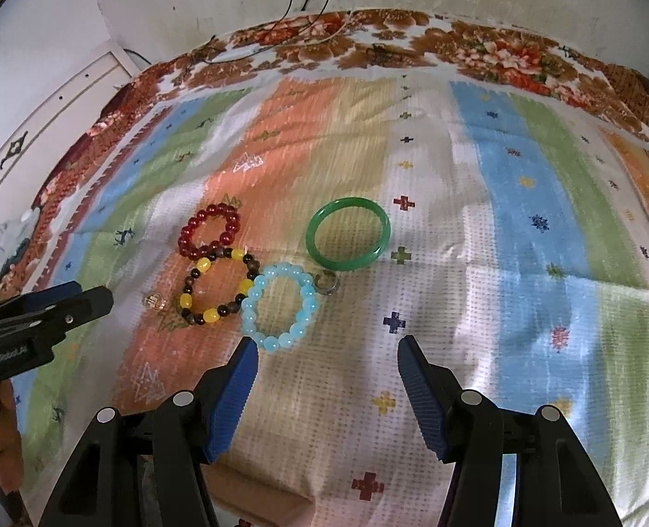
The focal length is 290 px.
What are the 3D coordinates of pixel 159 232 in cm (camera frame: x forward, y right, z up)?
(29.9, -19.8, 3.9)

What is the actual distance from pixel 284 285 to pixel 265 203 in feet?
0.345

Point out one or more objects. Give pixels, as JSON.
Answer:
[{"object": "light blue bead bracelet", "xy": [278, 307]}, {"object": "small ring", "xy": [326, 282]}, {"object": "green bangle", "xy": [348, 233]}, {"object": "pink tray", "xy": [286, 522]}]

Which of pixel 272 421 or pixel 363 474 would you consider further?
pixel 272 421

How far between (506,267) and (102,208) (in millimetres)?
558

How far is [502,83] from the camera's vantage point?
0.396 meters

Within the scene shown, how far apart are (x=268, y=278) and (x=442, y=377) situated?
6.92 inches

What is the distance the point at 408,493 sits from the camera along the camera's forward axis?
12.7 centimetres

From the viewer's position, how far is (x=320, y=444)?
16.0 cm

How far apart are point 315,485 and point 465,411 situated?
0.134m

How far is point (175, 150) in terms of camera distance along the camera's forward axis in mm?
408

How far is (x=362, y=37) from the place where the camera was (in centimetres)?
54.8

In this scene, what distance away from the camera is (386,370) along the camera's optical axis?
18.0 centimetres

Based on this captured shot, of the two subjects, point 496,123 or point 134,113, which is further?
point 134,113

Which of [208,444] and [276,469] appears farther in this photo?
[276,469]

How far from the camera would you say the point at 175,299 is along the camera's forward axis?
0.244 m

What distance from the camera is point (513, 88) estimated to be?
38.6 centimetres

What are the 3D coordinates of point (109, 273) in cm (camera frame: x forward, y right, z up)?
(27.8, -26.4, -0.9)
